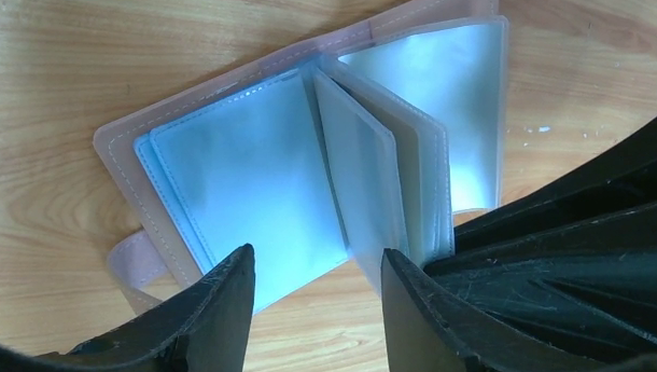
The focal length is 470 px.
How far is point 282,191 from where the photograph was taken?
0.184 m

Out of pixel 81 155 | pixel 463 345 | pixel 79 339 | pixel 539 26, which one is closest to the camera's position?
pixel 463 345

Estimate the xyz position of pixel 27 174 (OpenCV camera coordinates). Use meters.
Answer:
(-0.093, -0.004, 0.142)

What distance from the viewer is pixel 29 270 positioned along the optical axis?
0.507ft

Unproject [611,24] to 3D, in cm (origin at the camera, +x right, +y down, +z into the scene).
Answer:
(14.2, -8.1, 23.7)

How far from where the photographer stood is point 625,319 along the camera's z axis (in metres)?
0.131

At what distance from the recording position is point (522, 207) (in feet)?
0.487

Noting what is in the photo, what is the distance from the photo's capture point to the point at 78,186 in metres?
0.150

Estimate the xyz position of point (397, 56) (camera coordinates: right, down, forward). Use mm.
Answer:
(26, -49, 178)

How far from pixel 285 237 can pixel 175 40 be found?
8.8 centimetres

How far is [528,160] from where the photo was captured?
0.254 metres

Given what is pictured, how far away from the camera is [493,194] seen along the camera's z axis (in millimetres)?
238

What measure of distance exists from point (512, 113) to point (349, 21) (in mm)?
106

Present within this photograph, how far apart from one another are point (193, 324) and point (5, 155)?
0.311 ft

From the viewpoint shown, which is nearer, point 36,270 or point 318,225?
point 36,270

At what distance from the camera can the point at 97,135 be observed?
0.146 metres

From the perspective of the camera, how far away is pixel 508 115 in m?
0.231

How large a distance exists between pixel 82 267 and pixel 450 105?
0.164 m

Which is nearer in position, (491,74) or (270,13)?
(270,13)

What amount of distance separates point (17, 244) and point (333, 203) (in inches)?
4.57

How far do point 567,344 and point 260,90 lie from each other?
13.2cm

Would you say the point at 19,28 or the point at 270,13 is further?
the point at 270,13

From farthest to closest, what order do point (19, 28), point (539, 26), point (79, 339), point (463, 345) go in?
point (539, 26)
point (79, 339)
point (19, 28)
point (463, 345)
